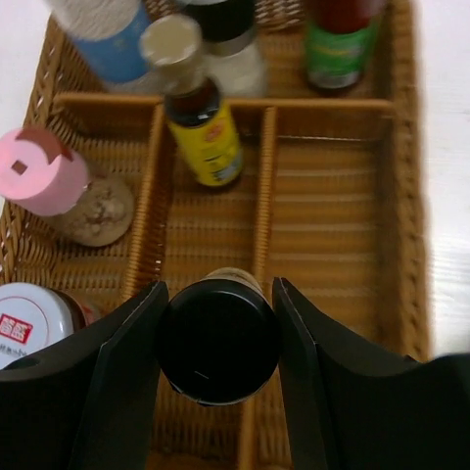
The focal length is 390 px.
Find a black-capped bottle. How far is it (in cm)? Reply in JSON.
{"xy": [216, 341], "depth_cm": 11.2}
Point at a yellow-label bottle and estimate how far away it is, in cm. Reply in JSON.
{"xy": [203, 137], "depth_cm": 24.0}
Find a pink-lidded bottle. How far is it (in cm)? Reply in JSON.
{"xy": [40, 171], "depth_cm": 22.3}
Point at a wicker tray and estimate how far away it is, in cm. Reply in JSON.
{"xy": [407, 206], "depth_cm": 25.1}
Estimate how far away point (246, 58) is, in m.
0.270
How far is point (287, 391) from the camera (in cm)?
11.1
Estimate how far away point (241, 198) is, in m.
0.320
